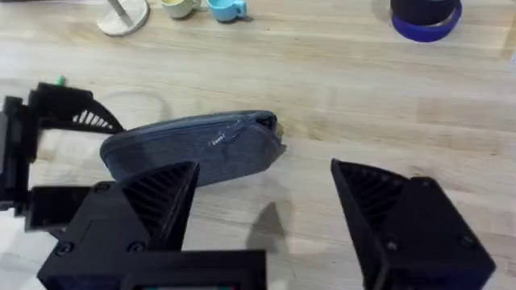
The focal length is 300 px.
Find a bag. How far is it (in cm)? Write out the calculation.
Pixel: (228, 140)
Edge pixels: (107, 168), (276, 135)
Span in the image = sqrt((276 - 107)^2 + (168 - 135)^2) = 172 px
True span: about 22.5 cm
Distance = focal length * true span / span in the image = 300 * 22.5 / 172 = 39.2 cm
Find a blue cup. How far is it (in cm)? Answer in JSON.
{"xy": [226, 11], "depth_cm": 49.6}
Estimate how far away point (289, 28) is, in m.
0.504
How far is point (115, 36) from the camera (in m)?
0.544
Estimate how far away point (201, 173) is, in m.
0.389
